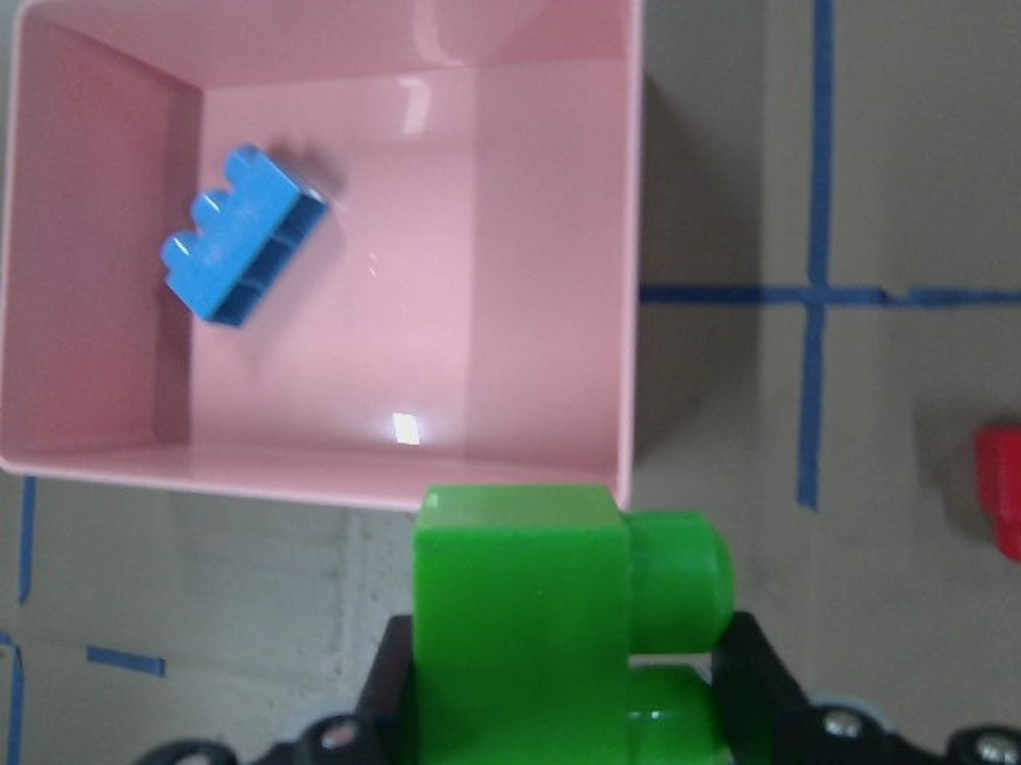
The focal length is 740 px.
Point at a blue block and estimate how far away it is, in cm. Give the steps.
Location: (252, 227)
Endpoints: (187, 303), (286, 172)
Apparent size = sqrt((286 - 187)^2 + (303 - 172)^2) = 164 px
Actual size ≈ 9.5 cm
Distance from the camera = focal length * actual size / apparent size = 740 * 9.5 / 164 = 42.9 cm
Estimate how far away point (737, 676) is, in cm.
13.4
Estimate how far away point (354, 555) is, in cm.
43.6
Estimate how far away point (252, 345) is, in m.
0.455
